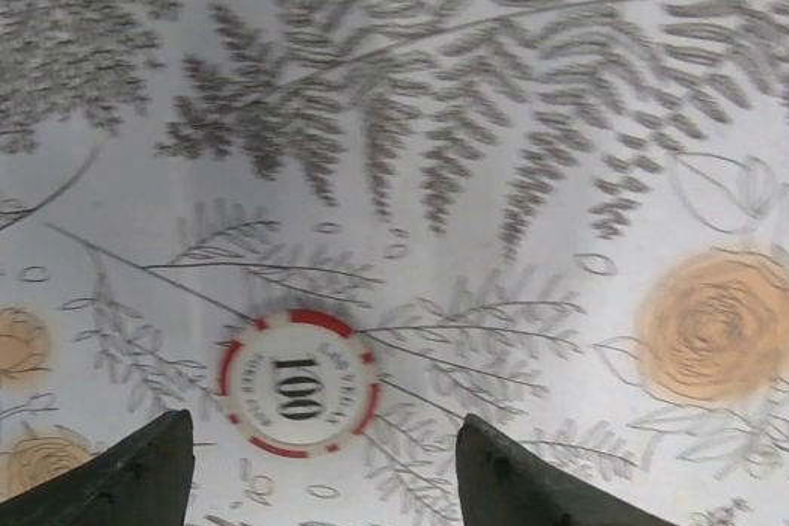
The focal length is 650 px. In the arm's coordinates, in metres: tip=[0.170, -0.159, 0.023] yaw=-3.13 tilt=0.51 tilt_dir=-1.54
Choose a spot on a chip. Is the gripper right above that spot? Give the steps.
Chip: at (296, 368)
Where the gripper would land: (321, 393)
Error right in the picture ≈ -0.007 m
Error up in the picture ≈ 0.006 m
Picture right, in the arm's axes = (cos(yaw), sin(yaw)) = (cos(-3.13), sin(-3.13)) = (-1.000, -0.012)
Picture up, in the arm's axes = (-sin(yaw), cos(yaw)) = (0.012, -1.000)
Move = error right * picture right + error up * picture up = -0.007 * (-1.000, -0.012) + 0.006 * (0.012, -1.000) = (0.007, -0.006) m
New position = tip + move = (0.170, -0.159) + (0.007, -0.006) = (0.177, -0.165) m
Length of the move = sqrt(0.007^2 + (-0.006)^2) = 0.009 m
Lined up (within 0.02 m)? 0.009 < 0.02, so yes
